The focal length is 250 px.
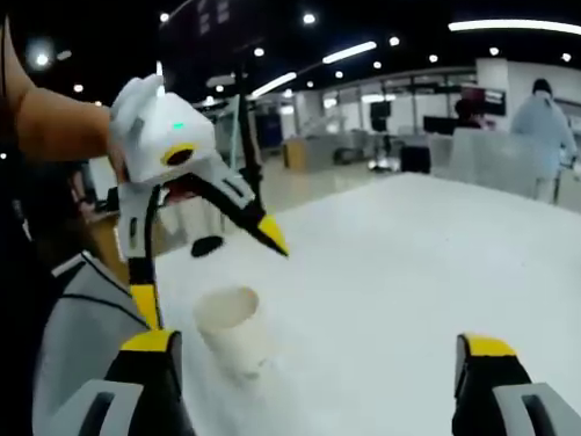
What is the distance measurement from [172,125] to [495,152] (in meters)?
1.166

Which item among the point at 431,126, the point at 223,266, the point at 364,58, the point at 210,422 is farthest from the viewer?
the point at 364,58

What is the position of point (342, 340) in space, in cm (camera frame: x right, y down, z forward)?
(6.8, 16.5, 29.7)

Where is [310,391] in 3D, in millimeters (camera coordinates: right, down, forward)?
(18, 198, 230)

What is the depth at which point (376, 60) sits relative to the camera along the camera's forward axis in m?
4.826

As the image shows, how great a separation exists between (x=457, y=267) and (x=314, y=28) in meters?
4.442

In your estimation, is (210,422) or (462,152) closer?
(210,422)

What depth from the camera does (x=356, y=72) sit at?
203.40 inches

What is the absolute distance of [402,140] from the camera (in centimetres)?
464.2

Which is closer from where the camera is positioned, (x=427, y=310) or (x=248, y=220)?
(x=248, y=220)

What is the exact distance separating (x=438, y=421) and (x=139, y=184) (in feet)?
1.202

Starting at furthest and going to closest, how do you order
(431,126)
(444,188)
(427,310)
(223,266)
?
(431,126) → (444,188) → (223,266) → (427,310)

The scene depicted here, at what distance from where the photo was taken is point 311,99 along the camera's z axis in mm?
5697

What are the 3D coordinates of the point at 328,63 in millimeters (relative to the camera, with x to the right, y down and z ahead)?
(815, -3708, 4962)

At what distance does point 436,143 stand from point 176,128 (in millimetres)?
2210

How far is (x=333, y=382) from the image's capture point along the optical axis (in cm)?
23.7

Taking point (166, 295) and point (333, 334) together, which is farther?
point (166, 295)

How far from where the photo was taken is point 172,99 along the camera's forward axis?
0.509 ft

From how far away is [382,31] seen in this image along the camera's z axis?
3.271m

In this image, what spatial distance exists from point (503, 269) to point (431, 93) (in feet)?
18.566

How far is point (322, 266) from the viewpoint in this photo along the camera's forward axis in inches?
19.03

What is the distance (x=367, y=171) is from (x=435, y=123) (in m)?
1.822

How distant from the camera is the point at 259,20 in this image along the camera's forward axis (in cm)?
51.6
